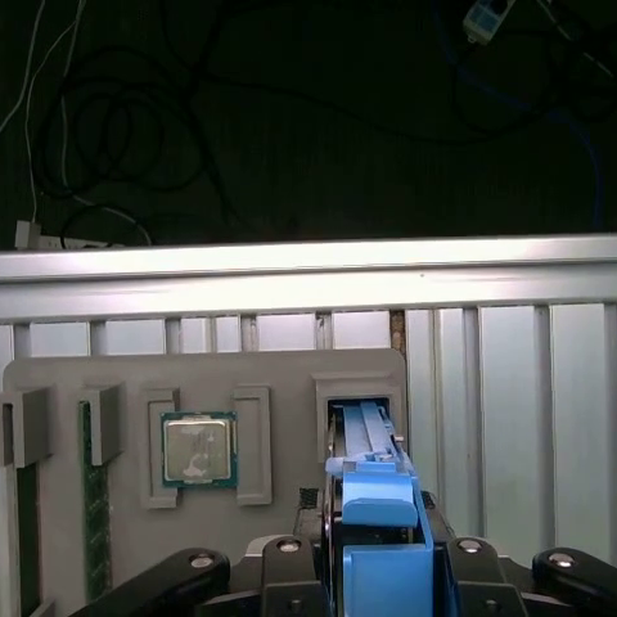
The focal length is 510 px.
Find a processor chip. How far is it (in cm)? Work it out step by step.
Position in the image: (198, 440)
Edge pixels: (198, 413), (198, 485)
Apparent span = 485 − 413 = 72 px
Actual span ≈ 3.6 cm
Depth = focal length × actual span ÷ apparent span = 510 × 3.6 ÷ 72 = 25.5 cm
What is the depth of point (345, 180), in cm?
110.4
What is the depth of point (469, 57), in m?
1.109
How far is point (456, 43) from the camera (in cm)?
110.8
